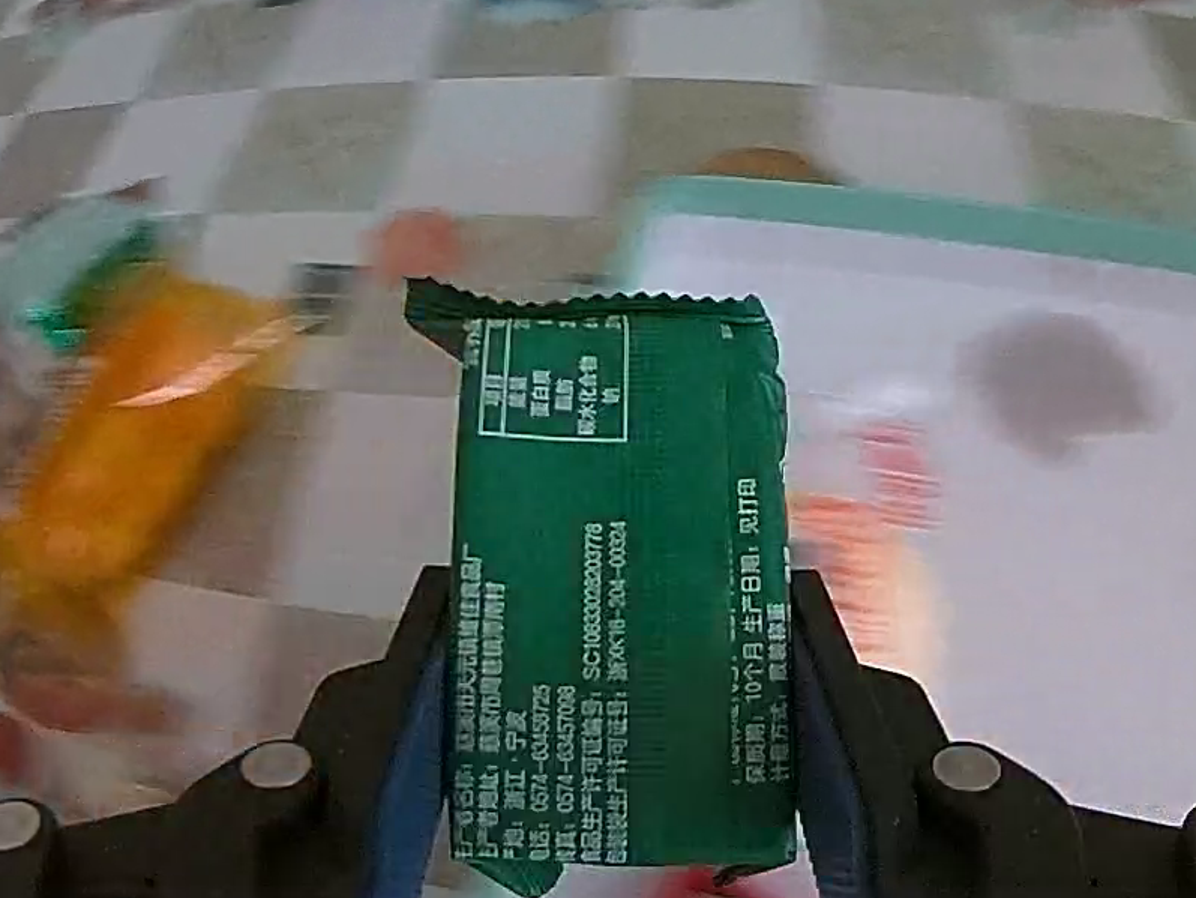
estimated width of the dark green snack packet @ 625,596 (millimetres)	39
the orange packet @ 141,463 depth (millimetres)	209
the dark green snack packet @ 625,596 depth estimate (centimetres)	10.3
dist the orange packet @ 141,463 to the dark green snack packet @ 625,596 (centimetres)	15.9
